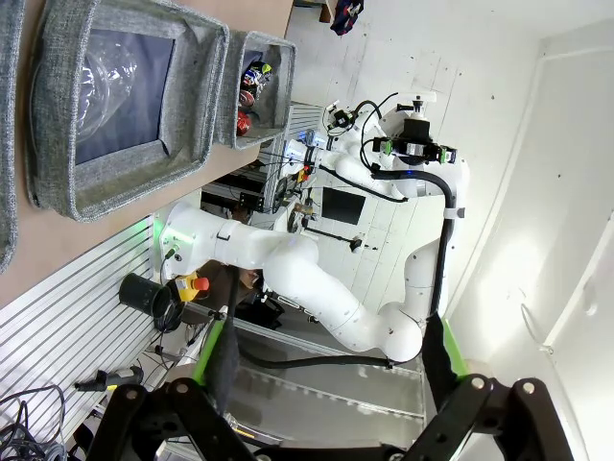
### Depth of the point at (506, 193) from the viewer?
Depth: 322 centimeters.

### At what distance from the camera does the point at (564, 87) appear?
It's about 225 centimeters away.

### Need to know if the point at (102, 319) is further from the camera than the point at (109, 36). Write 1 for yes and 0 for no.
1

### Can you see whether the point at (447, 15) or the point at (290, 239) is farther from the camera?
Farther: the point at (447, 15)

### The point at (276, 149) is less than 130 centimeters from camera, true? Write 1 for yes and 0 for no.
0

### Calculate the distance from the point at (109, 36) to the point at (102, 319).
~59 centimeters

